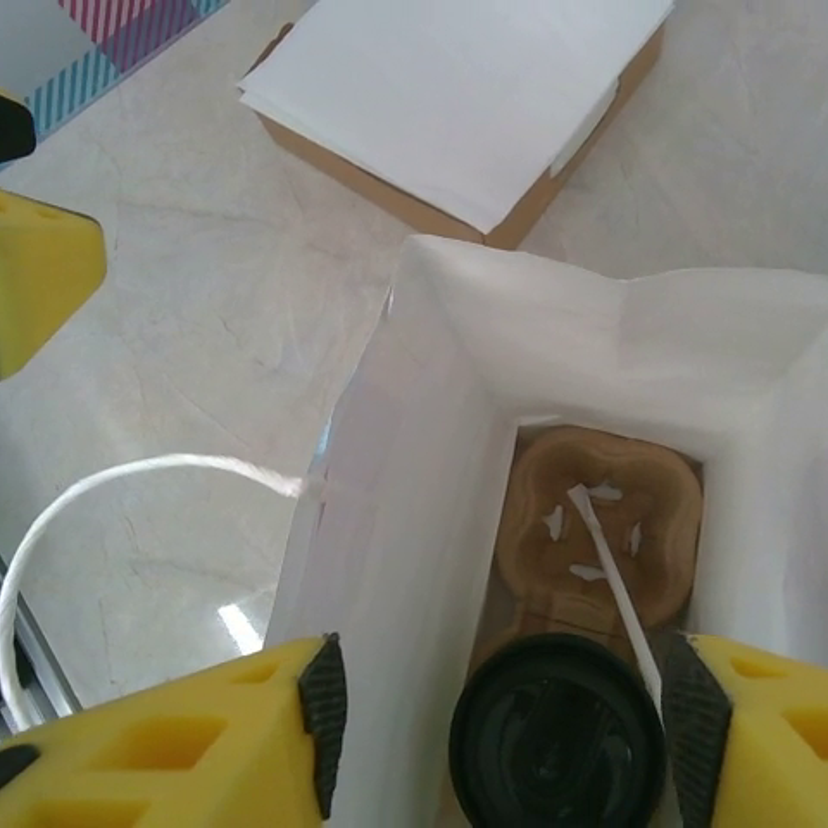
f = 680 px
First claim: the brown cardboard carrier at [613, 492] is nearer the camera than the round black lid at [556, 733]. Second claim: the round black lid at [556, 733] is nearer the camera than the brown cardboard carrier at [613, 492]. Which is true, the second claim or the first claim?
The second claim
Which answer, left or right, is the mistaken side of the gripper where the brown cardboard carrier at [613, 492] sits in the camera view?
Left
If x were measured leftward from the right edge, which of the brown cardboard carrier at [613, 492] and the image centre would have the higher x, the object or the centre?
The centre
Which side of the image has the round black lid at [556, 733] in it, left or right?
Right
